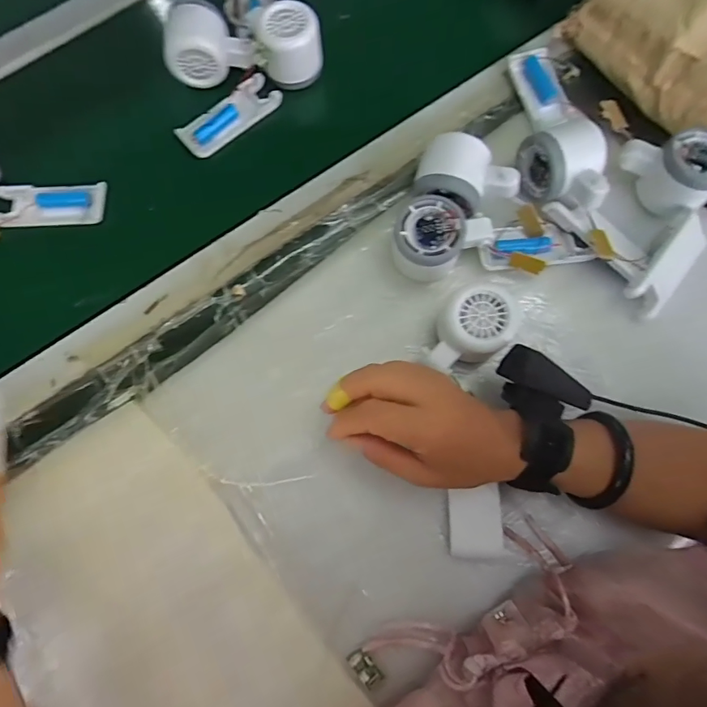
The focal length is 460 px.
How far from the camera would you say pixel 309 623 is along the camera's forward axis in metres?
0.349

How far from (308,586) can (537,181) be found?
0.393 metres

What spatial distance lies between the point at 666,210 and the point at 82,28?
622mm

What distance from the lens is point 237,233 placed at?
434mm

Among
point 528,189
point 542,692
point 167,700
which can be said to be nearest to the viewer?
point 542,692

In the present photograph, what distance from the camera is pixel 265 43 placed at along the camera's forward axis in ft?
1.427

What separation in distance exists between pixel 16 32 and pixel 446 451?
0.632 metres

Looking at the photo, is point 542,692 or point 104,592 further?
point 104,592

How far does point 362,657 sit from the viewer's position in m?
0.342

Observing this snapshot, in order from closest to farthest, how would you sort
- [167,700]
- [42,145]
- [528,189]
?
[167,700] → [528,189] → [42,145]

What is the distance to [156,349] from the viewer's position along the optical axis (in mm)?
406

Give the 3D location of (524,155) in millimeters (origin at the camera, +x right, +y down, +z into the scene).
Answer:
(153, -178, 410)

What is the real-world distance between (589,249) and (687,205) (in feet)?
0.314

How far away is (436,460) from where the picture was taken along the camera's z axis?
0.976 ft

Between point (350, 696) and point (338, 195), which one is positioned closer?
point (350, 696)

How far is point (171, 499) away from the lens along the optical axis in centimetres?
36.4

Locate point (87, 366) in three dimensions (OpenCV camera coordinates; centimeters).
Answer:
(-23.5, 1.2, 40.5)

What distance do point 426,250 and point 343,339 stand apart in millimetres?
107

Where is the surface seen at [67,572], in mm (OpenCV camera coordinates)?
(-217, 167, 347)

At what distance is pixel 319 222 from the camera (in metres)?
0.427

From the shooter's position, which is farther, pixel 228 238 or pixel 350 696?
pixel 228 238

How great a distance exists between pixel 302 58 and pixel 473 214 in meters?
0.237

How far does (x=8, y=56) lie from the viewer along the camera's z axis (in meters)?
0.494
